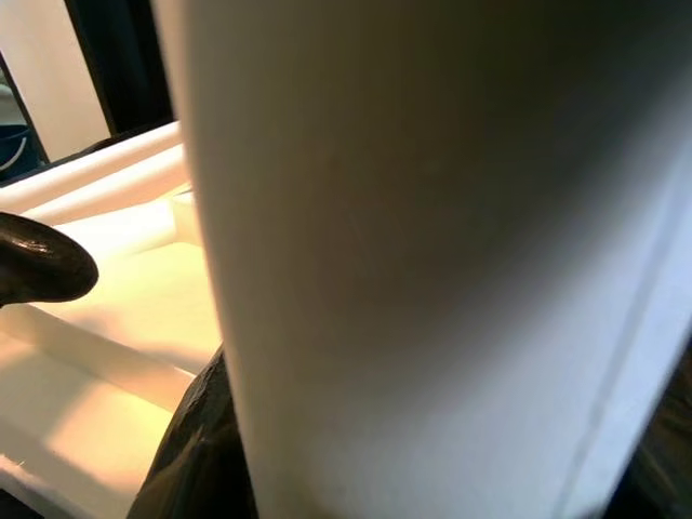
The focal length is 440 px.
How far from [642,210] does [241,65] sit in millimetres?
44

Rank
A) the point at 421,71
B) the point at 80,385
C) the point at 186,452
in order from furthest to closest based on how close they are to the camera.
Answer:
1. the point at 80,385
2. the point at 186,452
3. the point at 421,71

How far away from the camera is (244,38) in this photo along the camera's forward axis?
0.04 m

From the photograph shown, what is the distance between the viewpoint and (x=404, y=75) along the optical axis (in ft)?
0.13

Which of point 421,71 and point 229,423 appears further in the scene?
point 229,423

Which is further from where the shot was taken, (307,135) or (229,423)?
(229,423)

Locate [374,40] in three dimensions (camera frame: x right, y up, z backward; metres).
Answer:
(0.002, 0.019, -0.039)

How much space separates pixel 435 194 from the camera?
0.04 metres

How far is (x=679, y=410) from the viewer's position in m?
0.06

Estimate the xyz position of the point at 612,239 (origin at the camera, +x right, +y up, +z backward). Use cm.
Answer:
(2.9, 0.2, -4.7)

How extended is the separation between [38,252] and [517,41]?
12.2cm

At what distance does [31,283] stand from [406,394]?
10.8 cm

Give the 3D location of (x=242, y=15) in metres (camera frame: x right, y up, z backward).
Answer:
(-0.010, 0.022, -0.040)

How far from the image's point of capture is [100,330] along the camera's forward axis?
0.24 meters

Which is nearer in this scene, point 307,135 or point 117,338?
point 307,135

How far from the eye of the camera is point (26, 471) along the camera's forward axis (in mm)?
160

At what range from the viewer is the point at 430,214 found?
0.145ft

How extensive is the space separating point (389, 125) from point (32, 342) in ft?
0.87

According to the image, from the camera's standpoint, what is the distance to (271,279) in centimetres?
5.1

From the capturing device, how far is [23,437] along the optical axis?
178mm

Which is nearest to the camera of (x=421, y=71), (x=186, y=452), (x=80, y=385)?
(x=421, y=71)

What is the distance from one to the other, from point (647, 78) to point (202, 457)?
0.227ft
